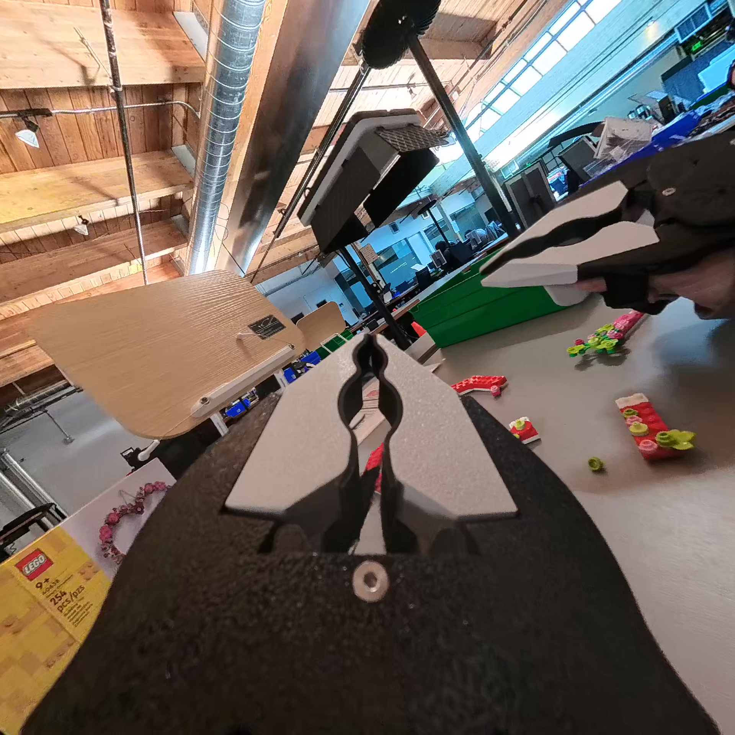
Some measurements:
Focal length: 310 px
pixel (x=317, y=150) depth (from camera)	171 inches
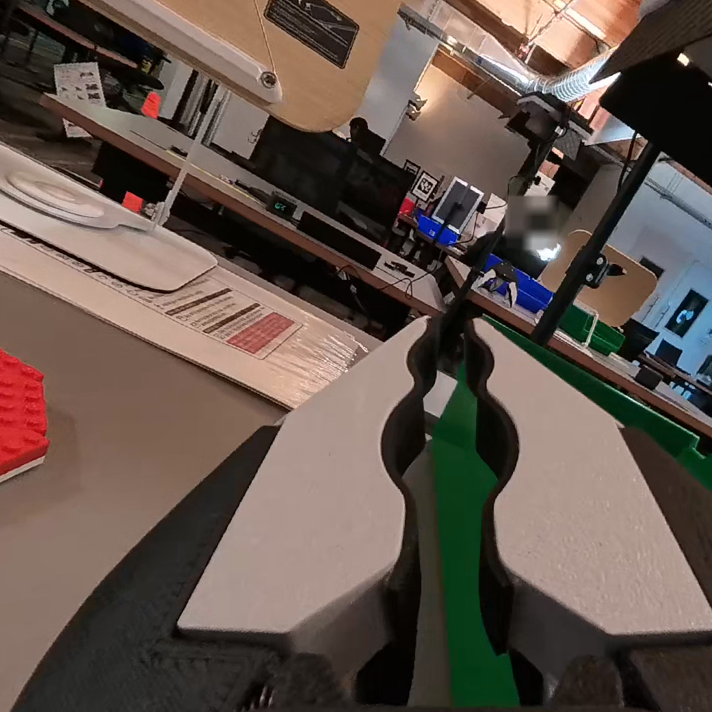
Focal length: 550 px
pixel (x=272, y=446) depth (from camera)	4 inches
